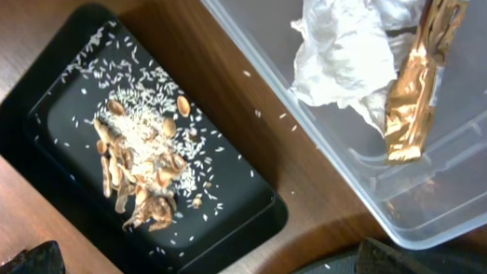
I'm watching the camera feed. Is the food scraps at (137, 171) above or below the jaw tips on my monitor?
The food scraps at (137, 171) appears above the jaw tips in the picture.
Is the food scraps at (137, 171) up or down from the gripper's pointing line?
Shift down.
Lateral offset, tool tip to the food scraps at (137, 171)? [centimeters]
That's 8.0 centimeters to the left.
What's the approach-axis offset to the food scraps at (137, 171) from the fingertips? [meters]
0.208 meters in the pointing direction.
